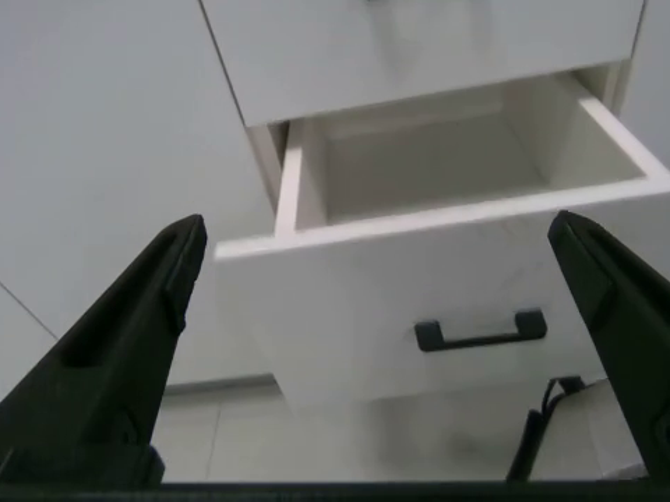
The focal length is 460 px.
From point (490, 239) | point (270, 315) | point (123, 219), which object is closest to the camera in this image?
point (490, 239)

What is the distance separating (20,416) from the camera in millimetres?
69

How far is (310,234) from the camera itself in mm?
313

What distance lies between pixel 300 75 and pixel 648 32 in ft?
1.048

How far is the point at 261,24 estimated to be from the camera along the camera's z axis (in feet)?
1.308

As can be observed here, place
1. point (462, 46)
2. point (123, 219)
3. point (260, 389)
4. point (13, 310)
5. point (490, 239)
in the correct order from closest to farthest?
point (490, 239) → point (462, 46) → point (123, 219) → point (13, 310) → point (260, 389)

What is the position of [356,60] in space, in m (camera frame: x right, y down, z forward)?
(0.020, -0.175, 0.419)

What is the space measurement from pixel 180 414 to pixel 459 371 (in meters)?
0.590

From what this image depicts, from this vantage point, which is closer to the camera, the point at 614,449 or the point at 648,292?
the point at 648,292

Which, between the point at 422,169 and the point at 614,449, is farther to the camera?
the point at 422,169

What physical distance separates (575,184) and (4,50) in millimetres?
575

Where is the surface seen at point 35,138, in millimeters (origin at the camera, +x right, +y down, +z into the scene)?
(-301, -113, 465)

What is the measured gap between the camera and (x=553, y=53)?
1.359 feet

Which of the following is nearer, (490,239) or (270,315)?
(490,239)

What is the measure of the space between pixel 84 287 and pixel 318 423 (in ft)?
1.363

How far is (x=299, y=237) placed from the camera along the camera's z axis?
31.3 cm

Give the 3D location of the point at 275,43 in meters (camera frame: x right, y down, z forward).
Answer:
(-0.053, -0.185, 0.409)

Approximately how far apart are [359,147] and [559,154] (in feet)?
0.945

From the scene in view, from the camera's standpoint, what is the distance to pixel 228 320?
64.1cm

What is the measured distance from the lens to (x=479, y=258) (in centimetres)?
31.6

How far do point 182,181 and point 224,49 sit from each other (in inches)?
6.01

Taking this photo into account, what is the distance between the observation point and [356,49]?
412 mm

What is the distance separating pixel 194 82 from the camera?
430 mm
